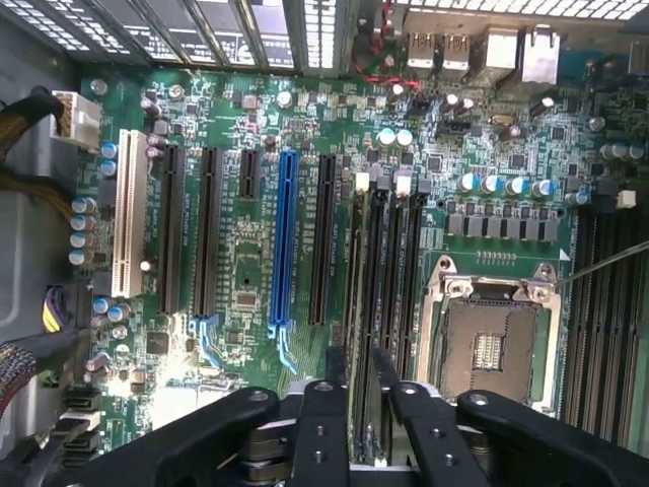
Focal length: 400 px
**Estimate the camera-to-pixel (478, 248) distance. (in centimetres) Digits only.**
21.7

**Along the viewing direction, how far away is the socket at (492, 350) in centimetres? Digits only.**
21.8

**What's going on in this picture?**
A black gripper reaches over a green computer motherboard inside a metal case, with slots, ports and an open processor socket in view.

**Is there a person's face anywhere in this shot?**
No, there is no face in the photo.

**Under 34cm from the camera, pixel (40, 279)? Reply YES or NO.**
YES

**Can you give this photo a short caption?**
Robot gripper over a green motherboard

